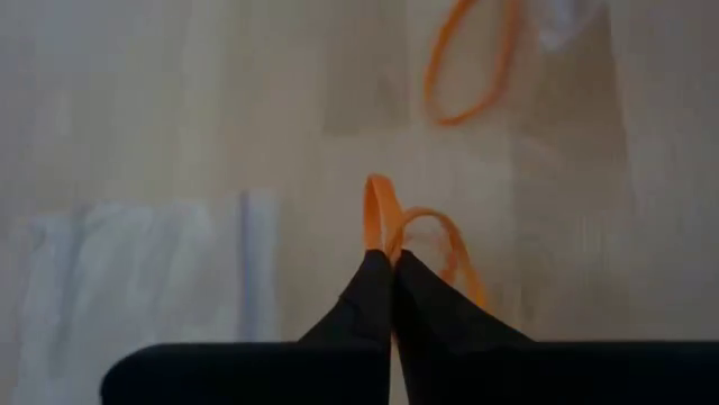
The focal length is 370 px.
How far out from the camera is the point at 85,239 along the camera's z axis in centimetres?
20.9

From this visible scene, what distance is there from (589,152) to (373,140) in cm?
9.1

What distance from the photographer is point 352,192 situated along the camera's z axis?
17.0 centimetres

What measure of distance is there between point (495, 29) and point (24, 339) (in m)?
0.30

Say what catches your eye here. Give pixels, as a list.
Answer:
- loose band (470,62)

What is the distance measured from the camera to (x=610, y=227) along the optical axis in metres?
0.14

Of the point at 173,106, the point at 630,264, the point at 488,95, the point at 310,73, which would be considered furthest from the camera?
the point at 173,106

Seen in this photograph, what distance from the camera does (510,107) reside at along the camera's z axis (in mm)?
158

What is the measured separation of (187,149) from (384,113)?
0.368 ft

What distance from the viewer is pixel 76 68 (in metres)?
0.24

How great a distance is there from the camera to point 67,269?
0.684 ft

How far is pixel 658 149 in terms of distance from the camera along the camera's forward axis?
140 millimetres

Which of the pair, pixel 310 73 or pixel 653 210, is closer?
pixel 653 210

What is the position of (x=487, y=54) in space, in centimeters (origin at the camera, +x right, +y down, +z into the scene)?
(5.7, -6.9, 16.5)

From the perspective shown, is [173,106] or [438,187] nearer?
[438,187]

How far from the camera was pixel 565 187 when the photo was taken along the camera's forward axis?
5.77 inches

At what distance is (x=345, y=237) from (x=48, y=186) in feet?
0.65

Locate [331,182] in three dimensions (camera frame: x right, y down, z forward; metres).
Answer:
(-0.014, -0.011, 0.174)
